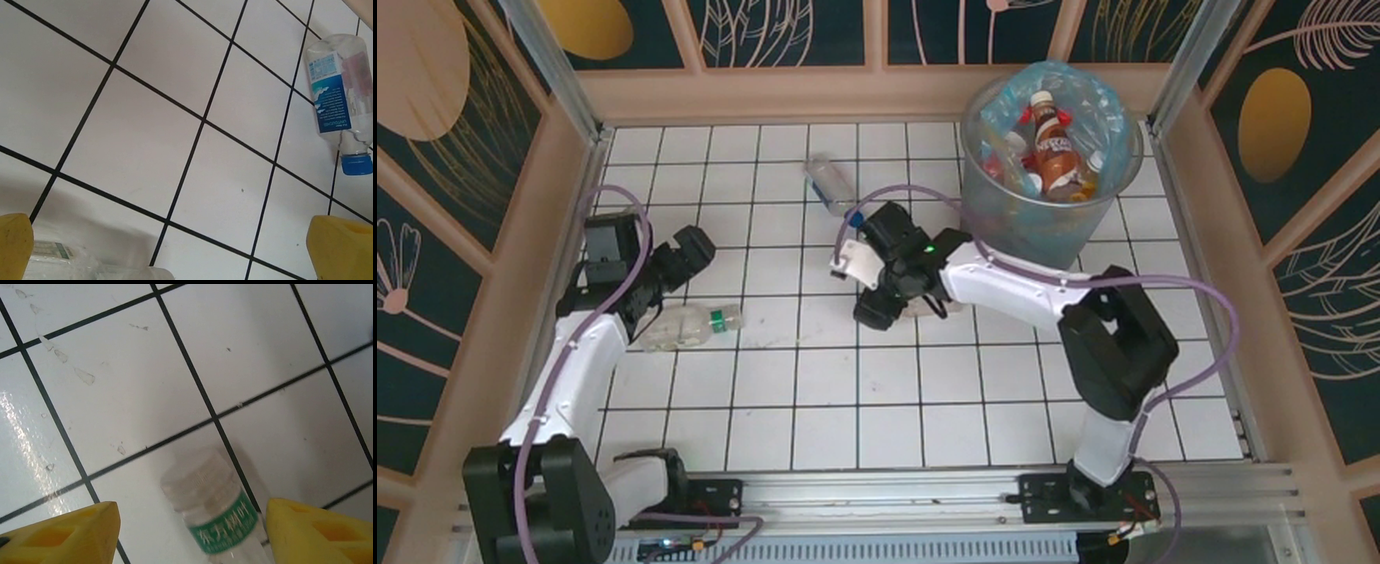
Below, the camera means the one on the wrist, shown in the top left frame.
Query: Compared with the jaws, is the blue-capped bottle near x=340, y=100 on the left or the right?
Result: right
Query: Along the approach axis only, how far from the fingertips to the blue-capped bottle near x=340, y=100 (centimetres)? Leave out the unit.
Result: 22.5
